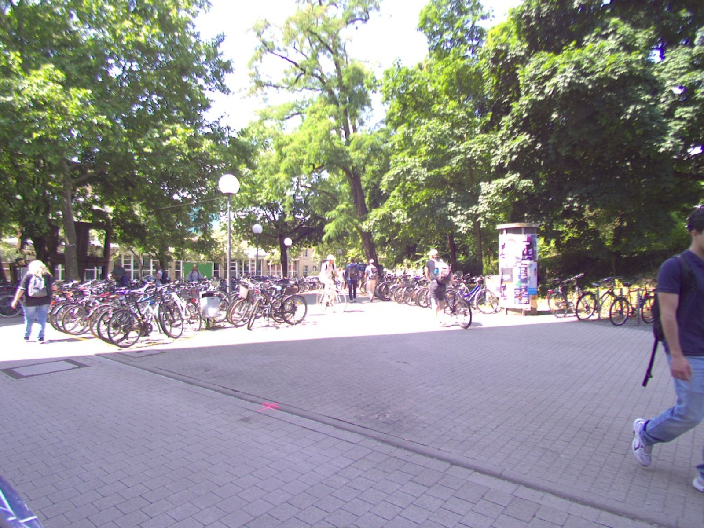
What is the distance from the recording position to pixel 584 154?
17.1 meters

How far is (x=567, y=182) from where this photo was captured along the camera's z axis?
46.4 ft

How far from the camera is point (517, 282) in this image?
1216cm

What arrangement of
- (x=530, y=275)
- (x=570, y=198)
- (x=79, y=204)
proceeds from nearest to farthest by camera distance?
(x=530, y=275) < (x=570, y=198) < (x=79, y=204)

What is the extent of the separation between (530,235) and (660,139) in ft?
12.8

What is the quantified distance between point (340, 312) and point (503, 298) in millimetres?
5118

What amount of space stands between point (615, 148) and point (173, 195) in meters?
19.3

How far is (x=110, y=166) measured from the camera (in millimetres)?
18443

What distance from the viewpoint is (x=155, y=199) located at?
23.5m

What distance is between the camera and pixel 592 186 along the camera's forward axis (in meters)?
13.6

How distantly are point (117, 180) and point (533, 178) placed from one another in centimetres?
2001

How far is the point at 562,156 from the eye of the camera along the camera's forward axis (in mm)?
13861

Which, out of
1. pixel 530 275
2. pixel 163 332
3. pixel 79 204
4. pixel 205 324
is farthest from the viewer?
pixel 79 204

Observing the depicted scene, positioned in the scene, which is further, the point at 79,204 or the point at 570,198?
the point at 79,204

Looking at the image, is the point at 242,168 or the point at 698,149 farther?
the point at 242,168

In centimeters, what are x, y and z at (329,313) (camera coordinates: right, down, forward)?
(-67, 142, 1288)

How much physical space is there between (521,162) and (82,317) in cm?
1334

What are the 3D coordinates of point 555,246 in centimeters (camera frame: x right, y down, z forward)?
(842, -72, 1840)

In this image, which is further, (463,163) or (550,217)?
(463,163)

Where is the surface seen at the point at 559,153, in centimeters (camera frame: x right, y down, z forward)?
(641, -333, 1378)

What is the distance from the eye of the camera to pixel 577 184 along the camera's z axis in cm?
1399

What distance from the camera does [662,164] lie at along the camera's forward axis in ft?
42.5

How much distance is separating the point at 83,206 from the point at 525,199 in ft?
82.2
